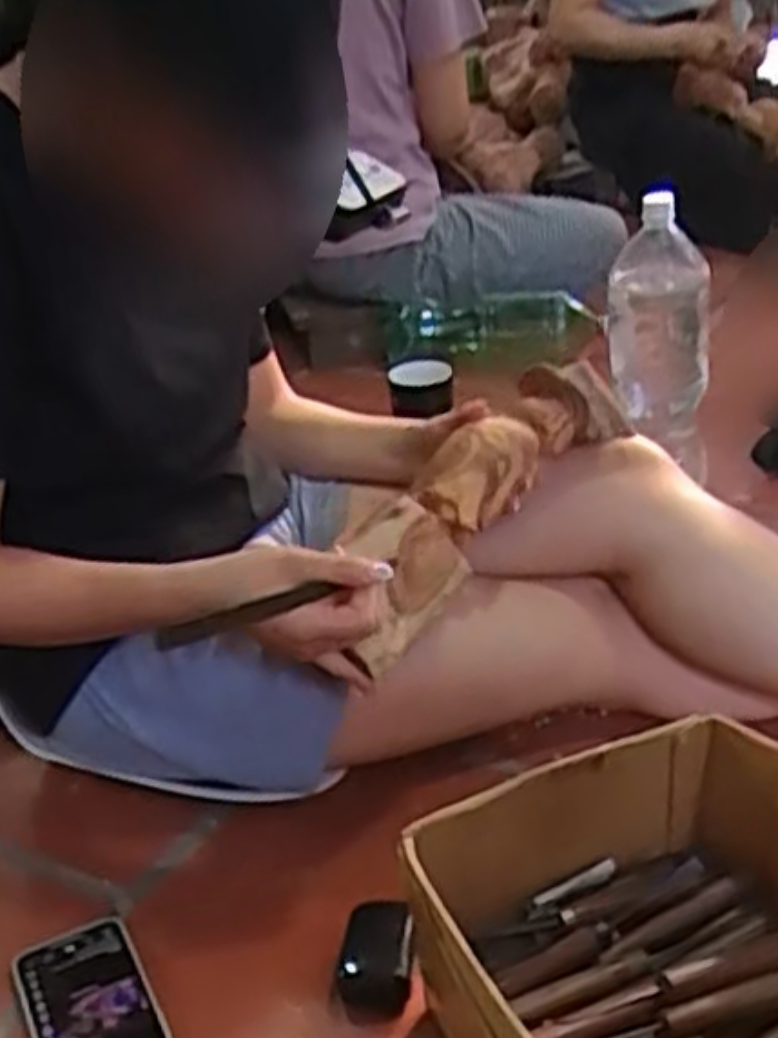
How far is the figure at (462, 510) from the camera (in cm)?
87.9
